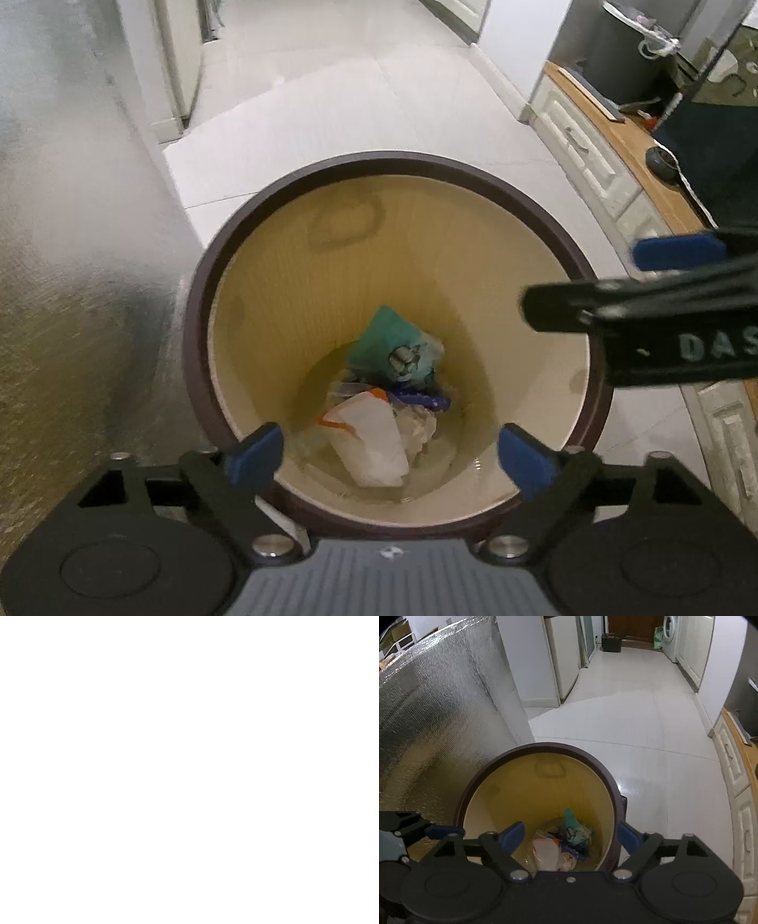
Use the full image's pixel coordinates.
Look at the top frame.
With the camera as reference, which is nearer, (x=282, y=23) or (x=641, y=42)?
(x=641, y=42)

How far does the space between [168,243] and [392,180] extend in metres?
0.24

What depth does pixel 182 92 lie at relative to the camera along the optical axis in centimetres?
89.9

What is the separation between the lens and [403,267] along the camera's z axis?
0.36 meters

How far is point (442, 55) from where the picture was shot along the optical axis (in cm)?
133.8

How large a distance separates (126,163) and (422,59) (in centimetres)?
137.0

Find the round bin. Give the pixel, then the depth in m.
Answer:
(338,247), 0.317 m

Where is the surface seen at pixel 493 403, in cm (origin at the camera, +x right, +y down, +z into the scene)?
(10.9, 9.0, 36.0)

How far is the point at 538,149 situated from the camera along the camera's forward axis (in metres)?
1.09

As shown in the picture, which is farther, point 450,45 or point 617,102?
point 450,45

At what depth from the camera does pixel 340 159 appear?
0.840 ft

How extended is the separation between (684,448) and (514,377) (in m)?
0.76

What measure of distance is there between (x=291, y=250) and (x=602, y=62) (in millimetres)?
1073

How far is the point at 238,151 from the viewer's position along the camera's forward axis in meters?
0.95

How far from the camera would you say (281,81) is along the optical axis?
1.13m

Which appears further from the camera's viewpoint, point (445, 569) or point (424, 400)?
point (424, 400)

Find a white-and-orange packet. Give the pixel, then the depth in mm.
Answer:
(373, 441), 364 mm

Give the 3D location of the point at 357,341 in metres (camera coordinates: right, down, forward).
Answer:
(-0.024, 0.036, 0.437)

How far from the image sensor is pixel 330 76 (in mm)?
1169
